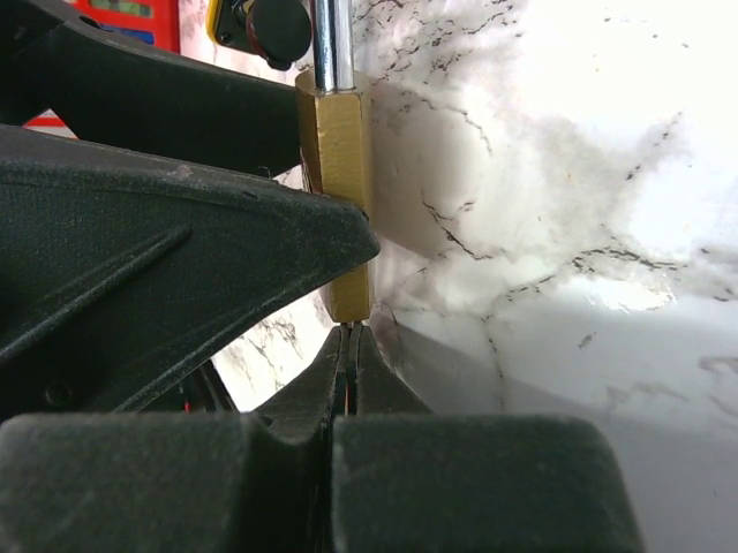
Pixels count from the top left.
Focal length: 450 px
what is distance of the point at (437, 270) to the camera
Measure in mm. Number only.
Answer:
125
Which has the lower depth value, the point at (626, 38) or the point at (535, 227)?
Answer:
point at (626, 38)
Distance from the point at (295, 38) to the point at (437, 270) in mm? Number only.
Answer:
98
